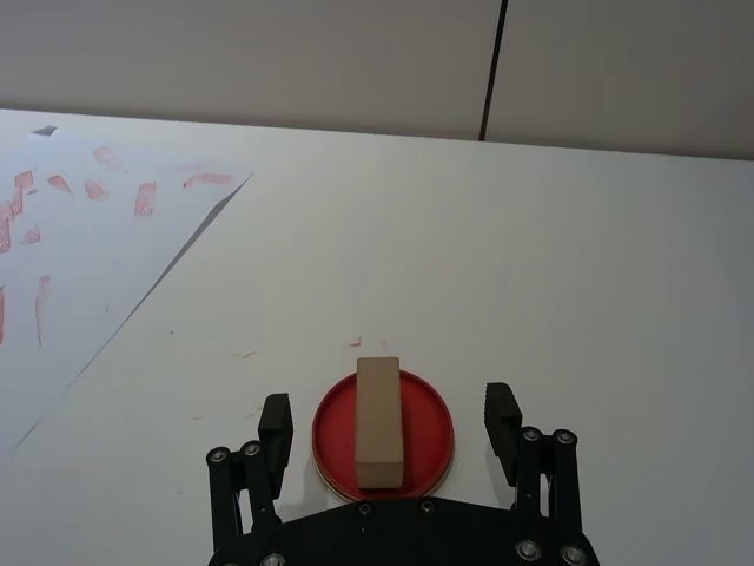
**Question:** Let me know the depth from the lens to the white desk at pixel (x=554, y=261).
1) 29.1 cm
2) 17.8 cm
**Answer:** 1) 29.1 cm

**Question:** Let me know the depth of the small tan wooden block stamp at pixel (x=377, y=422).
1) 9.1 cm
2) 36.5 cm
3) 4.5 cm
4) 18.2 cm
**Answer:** 4) 18.2 cm

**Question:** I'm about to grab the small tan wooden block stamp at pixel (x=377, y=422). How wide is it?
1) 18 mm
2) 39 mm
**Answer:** 1) 18 mm

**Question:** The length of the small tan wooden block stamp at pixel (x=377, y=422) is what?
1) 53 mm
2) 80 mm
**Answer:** 1) 53 mm

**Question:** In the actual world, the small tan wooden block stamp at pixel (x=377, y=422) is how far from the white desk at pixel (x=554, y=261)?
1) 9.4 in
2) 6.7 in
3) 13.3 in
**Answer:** 2) 6.7 in

